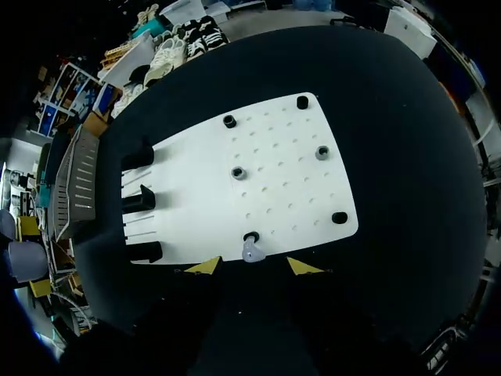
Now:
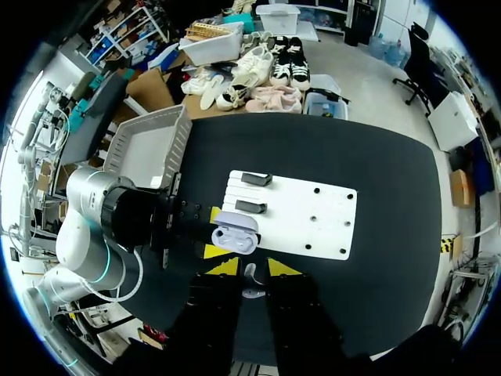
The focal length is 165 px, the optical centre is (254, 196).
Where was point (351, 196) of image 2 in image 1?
[304, 101]
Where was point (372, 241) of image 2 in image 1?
[392, 173]
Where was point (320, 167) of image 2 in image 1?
[231, 91]
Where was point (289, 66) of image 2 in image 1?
[200, 39]
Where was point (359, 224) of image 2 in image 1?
[351, 148]
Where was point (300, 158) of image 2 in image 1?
[199, 97]
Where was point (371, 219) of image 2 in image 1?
[369, 132]
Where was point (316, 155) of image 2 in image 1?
[221, 81]
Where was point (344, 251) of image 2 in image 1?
[342, 218]
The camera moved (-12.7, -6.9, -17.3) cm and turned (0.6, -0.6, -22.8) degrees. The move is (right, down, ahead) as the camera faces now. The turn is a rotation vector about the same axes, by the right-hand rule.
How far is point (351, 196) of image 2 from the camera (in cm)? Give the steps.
Match in image 1: (304, 101)
Lens distortion: too large to triangulate
Estimated depth ≈ 32.1 cm
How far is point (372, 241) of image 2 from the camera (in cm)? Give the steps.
Match in image 1: (392, 173)
Lens distortion: too large to triangulate
Estimated depth ≈ 30.3 cm
